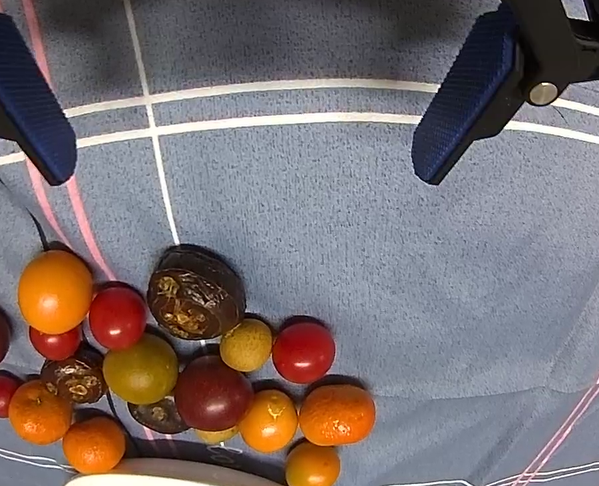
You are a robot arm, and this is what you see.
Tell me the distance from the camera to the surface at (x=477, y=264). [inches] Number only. 7.2
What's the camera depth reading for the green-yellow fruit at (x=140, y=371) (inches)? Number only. 7.1
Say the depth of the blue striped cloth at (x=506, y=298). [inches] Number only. 7.6
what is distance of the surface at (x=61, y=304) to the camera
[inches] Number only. 6.1
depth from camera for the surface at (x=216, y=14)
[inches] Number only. 5.0
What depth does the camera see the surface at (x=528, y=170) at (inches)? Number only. 6.2
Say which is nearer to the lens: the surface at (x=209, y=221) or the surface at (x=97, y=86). surface at (x=97, y=86)
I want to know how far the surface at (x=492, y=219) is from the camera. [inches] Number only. 6.7
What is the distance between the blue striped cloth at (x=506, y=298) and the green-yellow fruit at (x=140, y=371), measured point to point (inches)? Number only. 7.4
